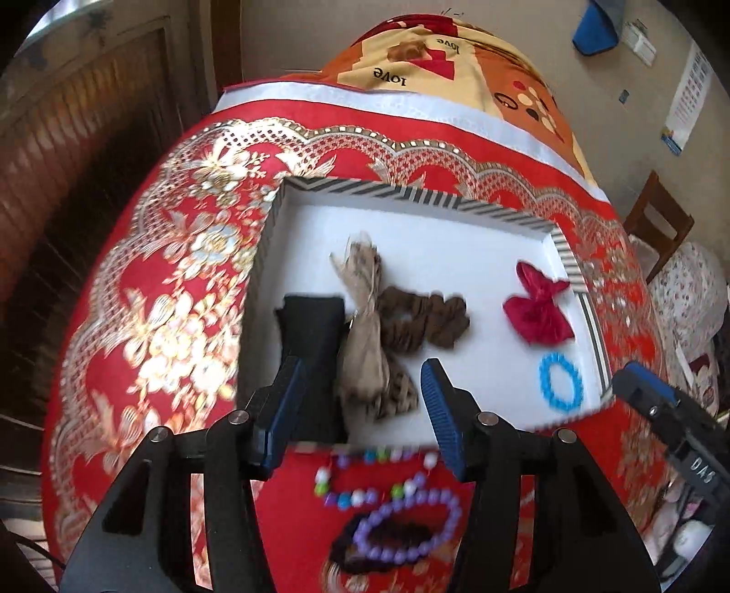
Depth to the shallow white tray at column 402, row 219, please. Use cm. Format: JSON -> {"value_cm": 28.1}
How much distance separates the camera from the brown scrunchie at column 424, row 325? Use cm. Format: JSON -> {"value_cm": 20.9}
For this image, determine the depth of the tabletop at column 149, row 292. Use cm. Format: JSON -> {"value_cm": 20.6}
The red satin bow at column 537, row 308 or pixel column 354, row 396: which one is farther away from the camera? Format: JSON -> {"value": "red satin bow at column 537, row 308"}
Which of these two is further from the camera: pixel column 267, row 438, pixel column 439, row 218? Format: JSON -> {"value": "pixel column 439, row 218"}
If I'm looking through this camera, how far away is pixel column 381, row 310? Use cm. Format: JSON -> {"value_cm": 20.1}
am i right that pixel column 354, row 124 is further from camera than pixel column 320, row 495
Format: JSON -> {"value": true}
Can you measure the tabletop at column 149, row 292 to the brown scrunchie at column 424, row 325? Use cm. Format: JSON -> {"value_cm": 24.3}
